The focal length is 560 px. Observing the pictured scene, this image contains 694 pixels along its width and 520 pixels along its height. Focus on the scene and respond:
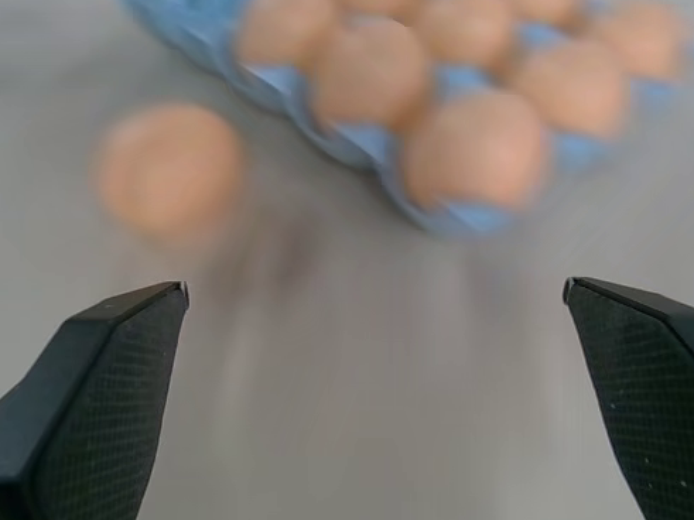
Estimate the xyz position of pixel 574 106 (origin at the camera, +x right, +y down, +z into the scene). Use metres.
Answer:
(0.076, -0.052, 0.186)

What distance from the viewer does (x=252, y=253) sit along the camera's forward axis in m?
0.196

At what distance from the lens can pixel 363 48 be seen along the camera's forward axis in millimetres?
188

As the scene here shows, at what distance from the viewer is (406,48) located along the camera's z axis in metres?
0.186

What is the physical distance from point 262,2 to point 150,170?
8.9cm

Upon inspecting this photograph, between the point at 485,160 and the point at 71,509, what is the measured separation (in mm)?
132

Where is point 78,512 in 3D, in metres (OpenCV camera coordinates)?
(-0.030, 0.028, 0.062)

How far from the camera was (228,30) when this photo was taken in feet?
0.746

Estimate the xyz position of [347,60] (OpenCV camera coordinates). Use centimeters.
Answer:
(0.0, -6.8, 18.8)

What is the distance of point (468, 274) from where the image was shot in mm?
186

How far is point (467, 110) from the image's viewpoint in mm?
163

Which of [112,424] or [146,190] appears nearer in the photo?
[112,424]

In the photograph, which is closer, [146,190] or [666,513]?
[666,513]

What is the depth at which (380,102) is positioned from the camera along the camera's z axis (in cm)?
18.0

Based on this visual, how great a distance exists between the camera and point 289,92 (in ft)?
0.657

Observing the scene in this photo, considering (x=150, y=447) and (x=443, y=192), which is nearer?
(x=150, y=447)

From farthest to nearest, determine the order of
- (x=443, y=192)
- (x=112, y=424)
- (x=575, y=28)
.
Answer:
1. (x=575, y=28)
2. (x=443, y=192)
3. (x=112, y=424)

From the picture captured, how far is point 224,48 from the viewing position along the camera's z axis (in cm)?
22.3

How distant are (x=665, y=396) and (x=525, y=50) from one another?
16.1cm

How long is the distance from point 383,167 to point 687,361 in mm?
122

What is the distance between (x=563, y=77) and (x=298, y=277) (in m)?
0.112

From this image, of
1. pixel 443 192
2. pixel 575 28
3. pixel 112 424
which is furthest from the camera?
pixel 575 28
